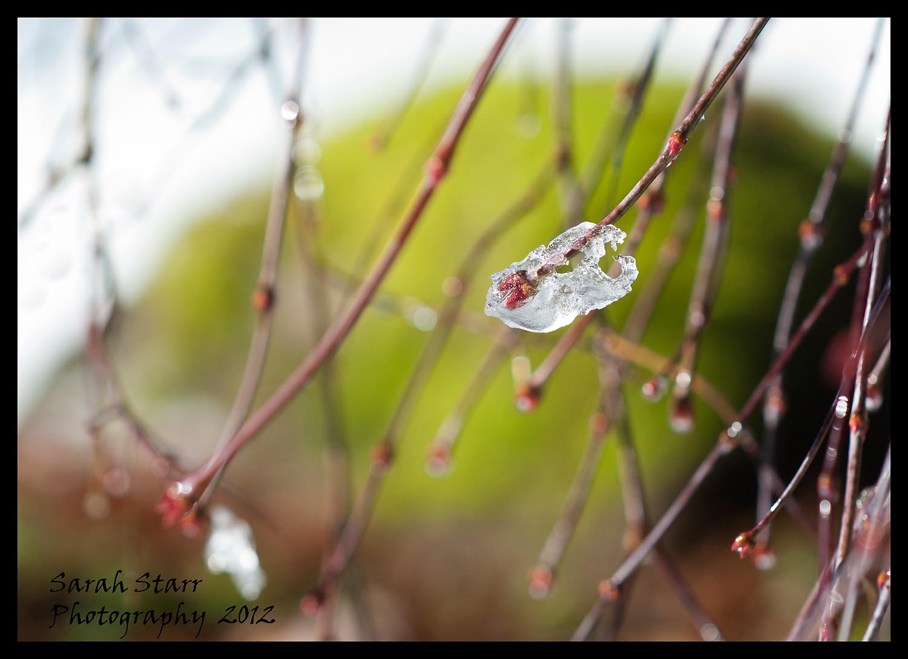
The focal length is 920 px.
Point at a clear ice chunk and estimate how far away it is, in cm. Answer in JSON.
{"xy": [560, 285], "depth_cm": 13.3}
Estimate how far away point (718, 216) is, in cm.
21.0
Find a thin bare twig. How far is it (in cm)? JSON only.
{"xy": [364, 294], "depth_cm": 14.9}
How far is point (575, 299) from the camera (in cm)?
13.3
